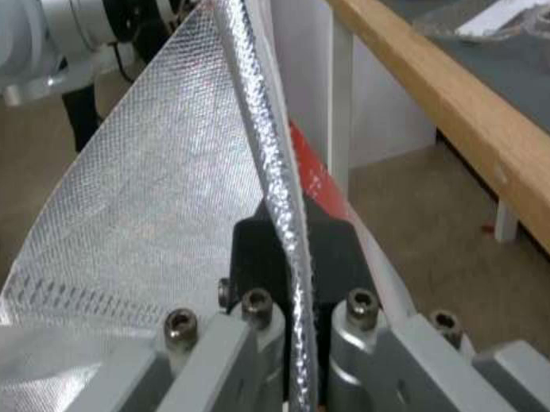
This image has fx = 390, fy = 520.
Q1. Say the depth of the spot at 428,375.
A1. 7.3 centimetres from the camera.

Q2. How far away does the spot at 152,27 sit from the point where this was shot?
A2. I'd estimate 36.6 centimetres.

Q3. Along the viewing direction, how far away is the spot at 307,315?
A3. About 9.9 centimetres from the camera.

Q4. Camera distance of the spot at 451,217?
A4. I'd estimate 130.1 centimetres.

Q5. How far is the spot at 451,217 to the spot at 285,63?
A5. 69.7 centimetres or so.

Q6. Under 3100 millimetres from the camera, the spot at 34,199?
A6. yes

